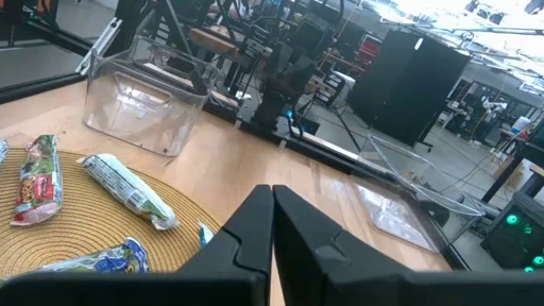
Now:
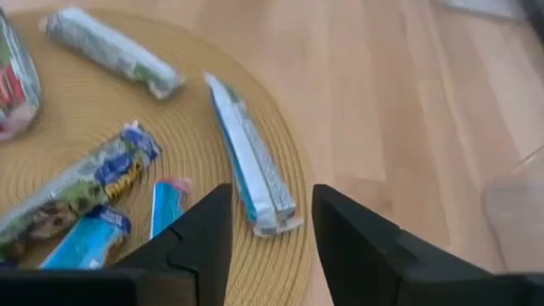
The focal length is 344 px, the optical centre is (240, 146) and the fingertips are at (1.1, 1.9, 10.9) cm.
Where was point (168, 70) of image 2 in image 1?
[170, 211]
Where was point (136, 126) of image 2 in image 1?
[137, 241]
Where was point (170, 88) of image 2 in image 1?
[168, 225]
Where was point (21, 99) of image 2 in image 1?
[50, 199]
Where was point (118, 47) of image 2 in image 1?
[135, 186]
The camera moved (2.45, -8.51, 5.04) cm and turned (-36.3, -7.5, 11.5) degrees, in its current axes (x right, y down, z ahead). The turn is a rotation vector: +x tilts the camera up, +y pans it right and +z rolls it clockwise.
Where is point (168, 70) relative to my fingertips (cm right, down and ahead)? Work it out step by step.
Same point in image 1: (170, 211)
Lens distortion: small
With the camera's turn undone = (170, 211) rotated by (36.3, 7.5, -11.5) degrees = (205, -7)
Shift in y = -7 - 70 = -77 px
Pixels from centre = -7 - 146 = -153 px
Depth = (focal length * move down - pixels from centre * move ahead) / shift = (344 * (-8.51) - (-153) * 5.04) / (-77) = (-2927.44 - (-771.12)) / (-77) = -2156.32 / (-77) = 28.0 cm
Right of the camera = (x - centre x) * depth / focal length = (168 - 240) * 28.0 / 344 = -5.9 cm
Down from the camera = (y - centre y) * depth / focal length = (70 - 146) * 28.0 / 344 = -6.2 cm
From the fingertips = (right, down, depth) - fingertips = (-5.9, -6.2, 28.0) - (1.1, 1.9, 10.9) = (-7.0, -8.1, 17.1) cm
Between the fingers? no
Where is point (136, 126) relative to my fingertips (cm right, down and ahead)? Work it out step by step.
Same point in image 1: (137, 241)
Lens distortion: small
With the camera's turn undone = (137, 241) rotated by (36.3, 7.5, -11.5) degrees = (183, 31)
Shift in y = 31 - 126 = -95 px
Pixels from centre = 31 - 146 = -115 px
Depth = (focal length * move down - pixels from centre * move ahead) / shift = (344 * (-8.51) - (-115) * 5.04) / (-95) = (-2927.44 - (-579.6)) / (-95) = -2347.84 / (-95) = 24.7 cm
Right of the camera = (x - centre x) * depth / focal length = (136 - 240) * 24.7 / 344 = -7.5 cm
Down from the camera = (y - centre y) * depth / focal length = (126 - 146) * 24.7 / 344 = -1.4 cm
From the fingertips = (right, down, depth) - fingertips = (-7.5, -1.4, 24.7) - (1.1, 1.9, 10.9) = (-8.6, -3.3, 13.8) cm
Between the fingers? no
